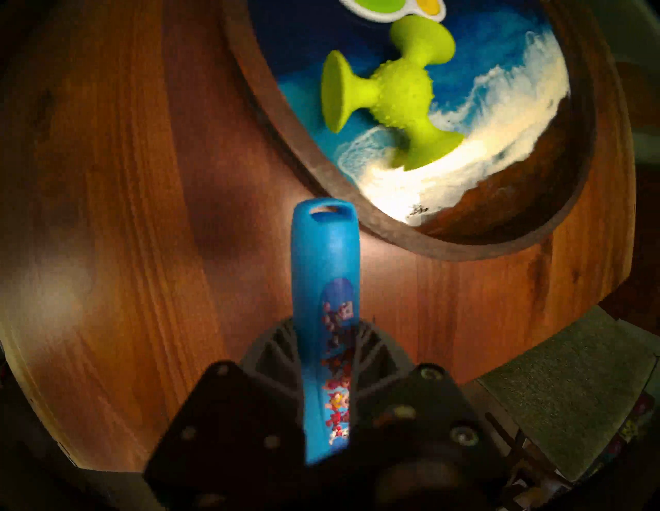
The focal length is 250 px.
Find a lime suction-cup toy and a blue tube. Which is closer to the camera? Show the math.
Lime suction-cup toy: pixel (393, 93), depth ≈ 15.4 cm
Blue tube: pixel (324, 268), depth ≈ 9.9 cm
Compare the depths: 9.9 < 15.4
Answer: blue tube
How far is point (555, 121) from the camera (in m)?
0.243
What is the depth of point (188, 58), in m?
0.162
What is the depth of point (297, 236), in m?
0.102
